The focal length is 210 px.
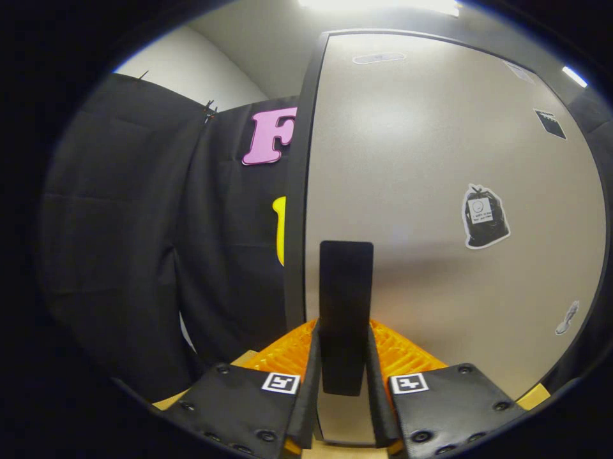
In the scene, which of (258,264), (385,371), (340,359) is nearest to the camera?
(385,371)

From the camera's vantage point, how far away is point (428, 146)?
0.393 feet

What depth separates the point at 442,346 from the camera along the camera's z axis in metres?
0.107

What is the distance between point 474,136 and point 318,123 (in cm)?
13.1

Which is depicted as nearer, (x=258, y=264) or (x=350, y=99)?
(x=350, y=99)

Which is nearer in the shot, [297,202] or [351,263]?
[351,263]

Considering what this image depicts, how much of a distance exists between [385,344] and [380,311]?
40 mm

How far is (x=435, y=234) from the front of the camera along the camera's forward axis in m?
0.116

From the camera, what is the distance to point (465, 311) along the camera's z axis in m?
0.104

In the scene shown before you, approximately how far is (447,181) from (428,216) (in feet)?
0.112

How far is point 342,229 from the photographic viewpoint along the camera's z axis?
5.41 inches

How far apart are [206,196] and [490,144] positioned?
973mm

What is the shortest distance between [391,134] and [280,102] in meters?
1.001

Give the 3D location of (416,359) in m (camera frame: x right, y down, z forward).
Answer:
(0.048, 0.071, 0.068)

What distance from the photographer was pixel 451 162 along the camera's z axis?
0.114 metres

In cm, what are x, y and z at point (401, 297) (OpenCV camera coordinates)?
(6.3, 5.3, 12.2)

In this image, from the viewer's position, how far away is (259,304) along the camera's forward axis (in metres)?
0.816

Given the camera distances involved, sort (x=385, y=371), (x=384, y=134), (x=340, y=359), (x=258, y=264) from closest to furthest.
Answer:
1. (x=385, y=371)
2. (x=340, y=359)
3. (x=384, y=134)
4. (x=258, y=264)

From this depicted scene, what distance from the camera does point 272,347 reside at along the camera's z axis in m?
0.094

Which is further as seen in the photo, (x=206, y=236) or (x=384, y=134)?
(x=206, y=236)

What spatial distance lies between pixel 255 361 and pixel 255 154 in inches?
35.19

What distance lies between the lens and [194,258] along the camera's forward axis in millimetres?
862

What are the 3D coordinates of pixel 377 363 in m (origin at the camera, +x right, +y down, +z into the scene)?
(0.030, 0.071, 0.071)
